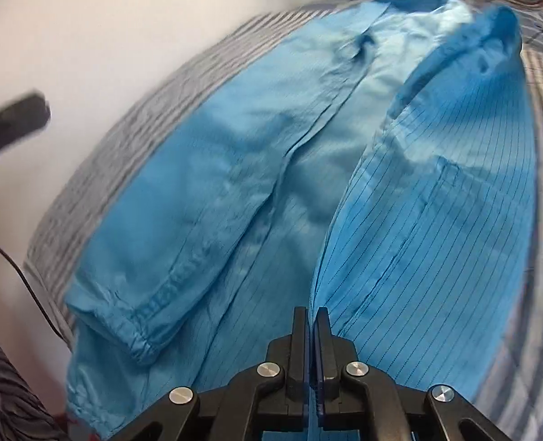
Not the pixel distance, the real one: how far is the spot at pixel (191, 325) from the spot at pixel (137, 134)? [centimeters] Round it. It's about 30 cm.
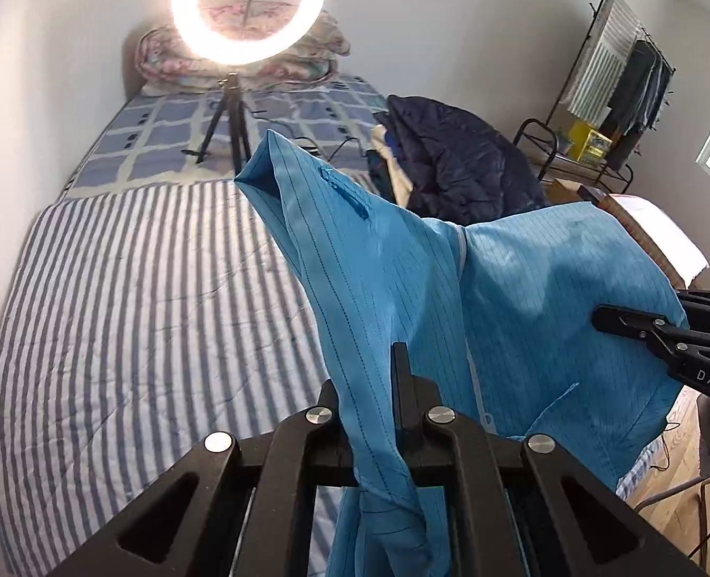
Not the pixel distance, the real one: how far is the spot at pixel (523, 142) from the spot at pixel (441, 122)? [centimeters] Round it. It's about 183 cm.
